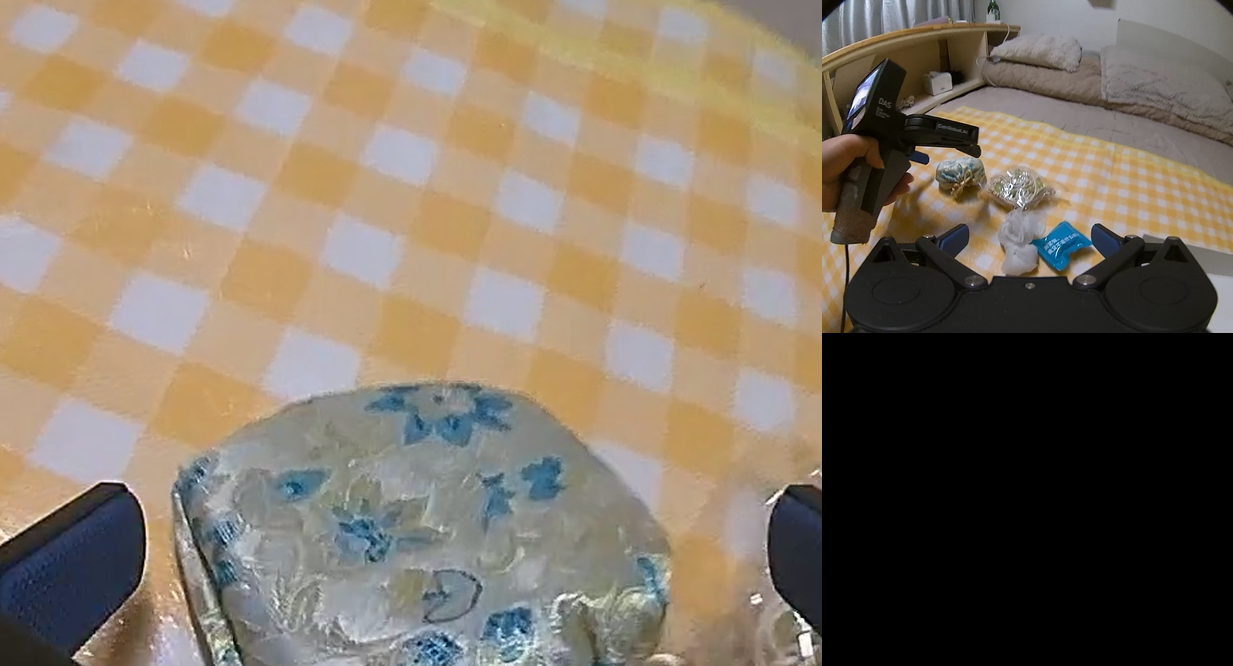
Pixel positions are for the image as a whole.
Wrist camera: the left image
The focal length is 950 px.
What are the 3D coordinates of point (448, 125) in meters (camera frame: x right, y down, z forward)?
(0.011, -0.061, 0.275)

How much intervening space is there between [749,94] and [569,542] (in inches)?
8.76

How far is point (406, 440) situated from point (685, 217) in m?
0.140

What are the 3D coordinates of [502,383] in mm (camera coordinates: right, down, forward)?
(22, 12, 227)

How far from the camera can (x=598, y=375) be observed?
236mm

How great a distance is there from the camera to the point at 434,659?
13.8 cm

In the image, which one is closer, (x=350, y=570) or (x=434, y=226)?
(x=350, y=570)

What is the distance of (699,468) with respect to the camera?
22.5cm

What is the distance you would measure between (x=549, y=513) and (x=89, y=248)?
0.128m

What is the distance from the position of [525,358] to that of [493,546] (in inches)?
3.39

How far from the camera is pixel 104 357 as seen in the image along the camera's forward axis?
0.203 m

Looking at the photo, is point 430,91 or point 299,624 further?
point 430,91

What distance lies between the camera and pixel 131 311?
0.212 meters

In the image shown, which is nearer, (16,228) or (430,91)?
(16,228)

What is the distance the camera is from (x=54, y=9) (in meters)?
0.265

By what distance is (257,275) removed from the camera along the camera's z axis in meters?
0.227

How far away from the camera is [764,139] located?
30.3 centimetres
